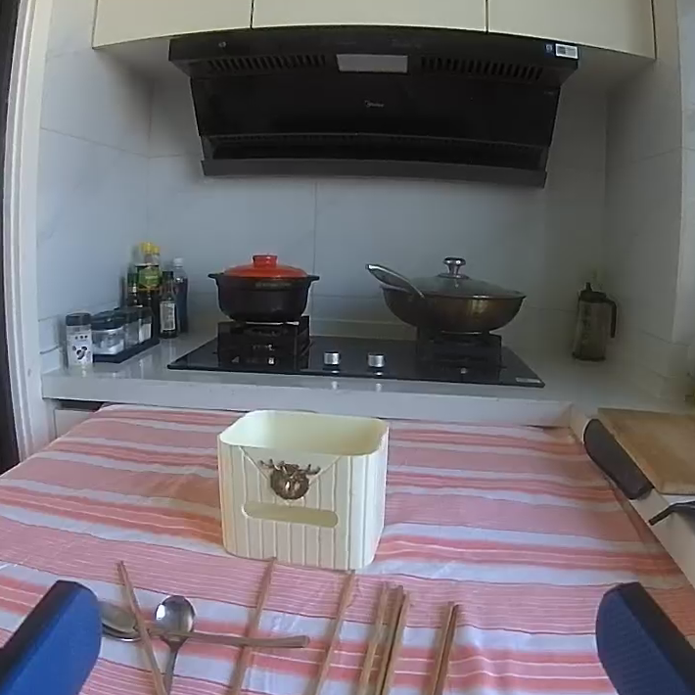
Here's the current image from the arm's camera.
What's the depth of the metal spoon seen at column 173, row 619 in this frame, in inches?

18.5 inches

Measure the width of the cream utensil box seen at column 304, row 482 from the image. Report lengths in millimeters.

164 millimeters

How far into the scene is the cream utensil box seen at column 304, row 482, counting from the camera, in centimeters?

56.8 centimeters

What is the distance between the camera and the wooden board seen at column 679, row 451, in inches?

28.3 inches

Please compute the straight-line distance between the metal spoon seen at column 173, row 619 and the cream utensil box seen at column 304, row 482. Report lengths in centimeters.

18.0 centimeters

